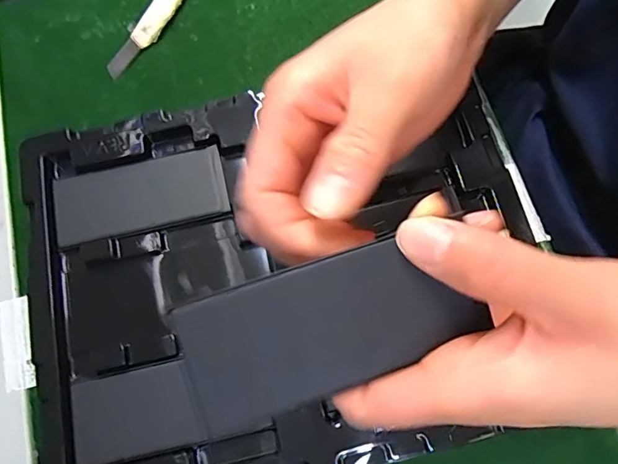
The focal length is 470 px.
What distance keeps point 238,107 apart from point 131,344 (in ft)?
0.49

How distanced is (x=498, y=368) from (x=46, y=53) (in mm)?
325

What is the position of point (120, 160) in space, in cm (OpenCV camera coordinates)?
(-11.2, -4.2, 28.0)

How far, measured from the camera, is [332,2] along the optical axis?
318 millimetres

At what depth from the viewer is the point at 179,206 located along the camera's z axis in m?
0.28

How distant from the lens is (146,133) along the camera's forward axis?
28.1 cm

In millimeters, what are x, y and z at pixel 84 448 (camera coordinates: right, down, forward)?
(-114, 110, 239)

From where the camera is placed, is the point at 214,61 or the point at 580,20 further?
the point at 214,61

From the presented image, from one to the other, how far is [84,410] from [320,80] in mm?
205

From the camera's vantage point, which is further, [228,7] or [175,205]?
[228,7]

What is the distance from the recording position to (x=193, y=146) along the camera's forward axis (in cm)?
28.5

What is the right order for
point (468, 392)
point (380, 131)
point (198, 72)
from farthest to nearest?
point (198, 72) → point (380, 131) → point (468, 392)

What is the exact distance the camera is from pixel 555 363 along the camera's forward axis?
5.22 inches

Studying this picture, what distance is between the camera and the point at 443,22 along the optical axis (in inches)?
6.98

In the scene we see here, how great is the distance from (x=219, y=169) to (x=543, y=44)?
222 millimetres

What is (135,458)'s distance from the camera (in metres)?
0.24

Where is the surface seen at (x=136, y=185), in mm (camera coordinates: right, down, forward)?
(-102, -28, 280)

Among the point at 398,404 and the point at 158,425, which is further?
the point at 158,425

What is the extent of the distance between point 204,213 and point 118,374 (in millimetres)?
98

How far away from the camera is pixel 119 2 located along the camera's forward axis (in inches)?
12.67

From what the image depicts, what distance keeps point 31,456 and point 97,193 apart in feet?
0.47

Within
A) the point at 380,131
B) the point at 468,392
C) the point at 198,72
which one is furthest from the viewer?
the point at 198,72

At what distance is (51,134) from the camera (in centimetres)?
28.2
